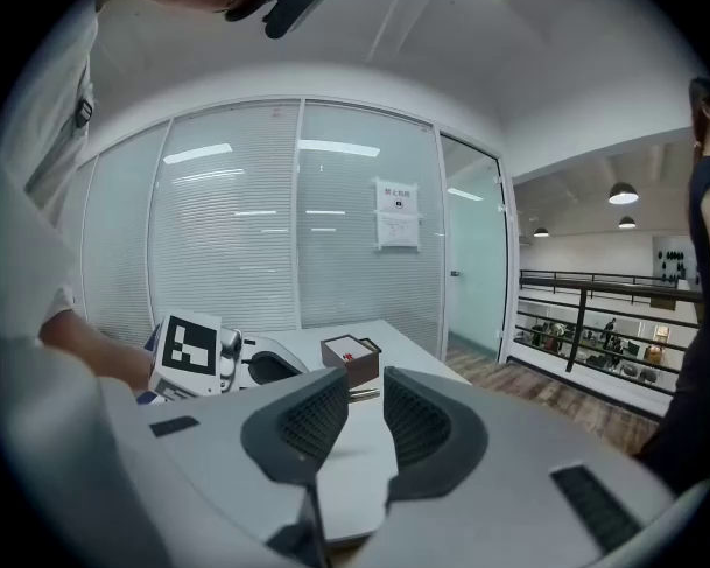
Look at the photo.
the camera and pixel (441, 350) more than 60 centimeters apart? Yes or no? yes
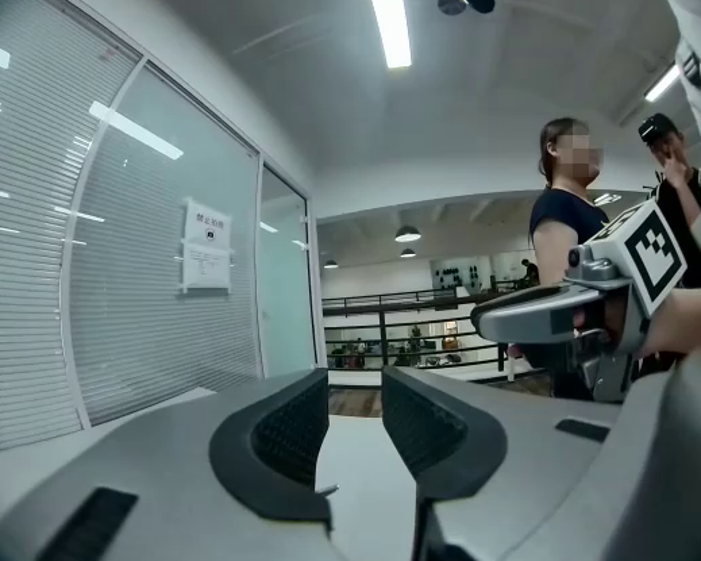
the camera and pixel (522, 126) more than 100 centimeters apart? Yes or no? yes
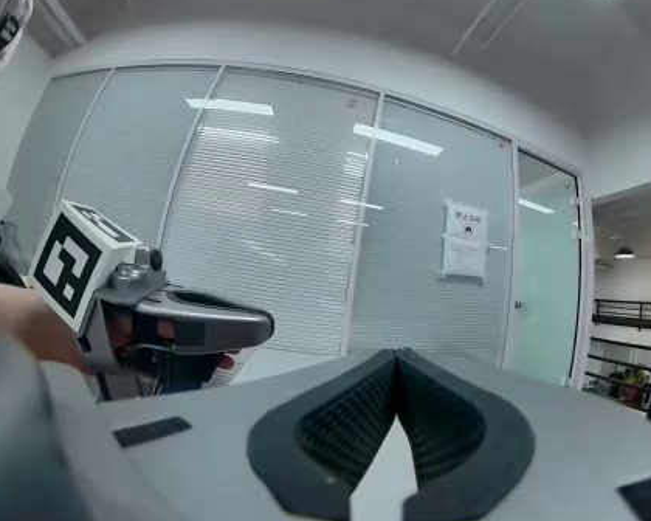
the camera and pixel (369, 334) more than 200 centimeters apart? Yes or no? no
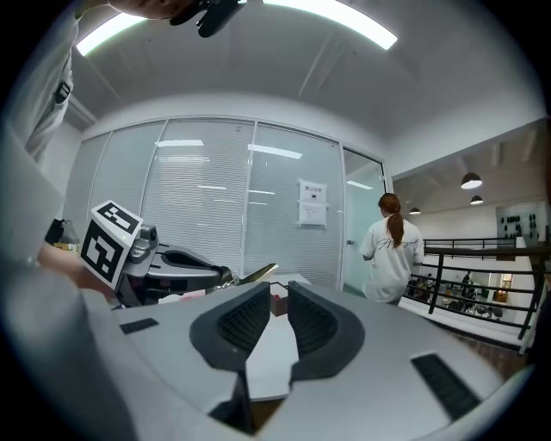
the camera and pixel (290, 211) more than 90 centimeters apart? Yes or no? yes
